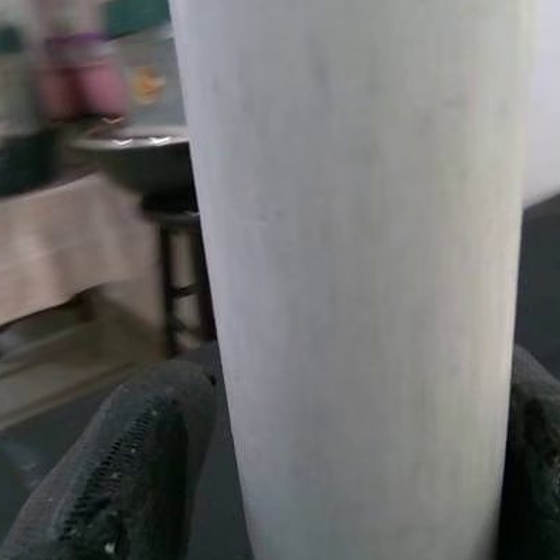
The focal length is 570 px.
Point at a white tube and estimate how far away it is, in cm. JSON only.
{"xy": [356, 102], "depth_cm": 5.1}
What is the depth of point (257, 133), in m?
0.054
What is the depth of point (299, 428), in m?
0.062
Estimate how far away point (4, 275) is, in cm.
96.6
